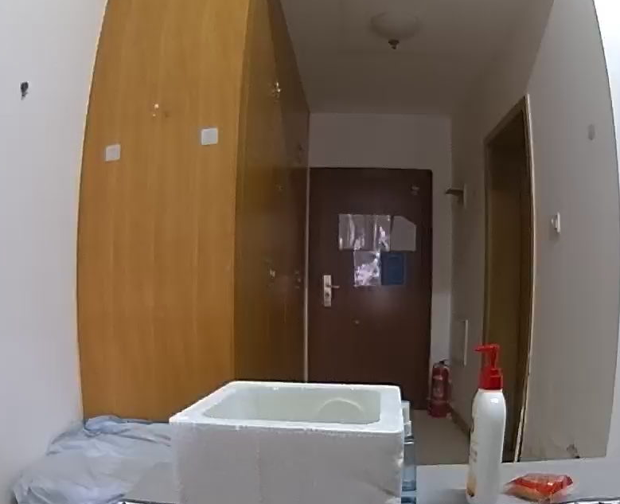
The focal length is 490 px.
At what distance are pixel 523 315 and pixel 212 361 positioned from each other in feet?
6.059

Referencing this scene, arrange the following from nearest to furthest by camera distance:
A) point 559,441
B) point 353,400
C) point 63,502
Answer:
point 353,400 < point 63,502 < point 559,441

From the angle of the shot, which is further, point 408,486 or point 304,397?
point 408,486

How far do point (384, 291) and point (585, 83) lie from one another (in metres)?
2.665

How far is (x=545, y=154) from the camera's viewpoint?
2067mm

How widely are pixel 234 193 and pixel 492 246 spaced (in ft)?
6.231

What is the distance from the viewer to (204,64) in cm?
165.0

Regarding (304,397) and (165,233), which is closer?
(304,397)

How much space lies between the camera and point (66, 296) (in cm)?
154.9

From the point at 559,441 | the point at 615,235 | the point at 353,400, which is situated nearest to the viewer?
the point at 353,400

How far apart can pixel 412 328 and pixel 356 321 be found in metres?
0.478

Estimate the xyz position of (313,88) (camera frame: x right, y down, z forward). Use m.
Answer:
(0.016, -1.294, 3.712)

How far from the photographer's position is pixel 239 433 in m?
0.334

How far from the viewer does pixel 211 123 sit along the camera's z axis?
5.338 feet

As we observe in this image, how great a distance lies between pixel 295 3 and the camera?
2.482m

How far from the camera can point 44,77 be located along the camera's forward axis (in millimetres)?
1374

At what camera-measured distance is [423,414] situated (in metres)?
3.758

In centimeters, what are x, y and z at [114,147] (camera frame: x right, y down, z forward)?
(-69.6, -40.5, 165.1)

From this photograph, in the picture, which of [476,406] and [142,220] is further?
[142,220]

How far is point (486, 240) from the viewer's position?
299.8 centimetres

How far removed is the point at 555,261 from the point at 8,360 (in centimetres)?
206.6

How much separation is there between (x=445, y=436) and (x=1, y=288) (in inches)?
115.58

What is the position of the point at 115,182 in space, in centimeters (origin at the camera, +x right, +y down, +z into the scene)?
(-68.3, -27.2, 163.9)
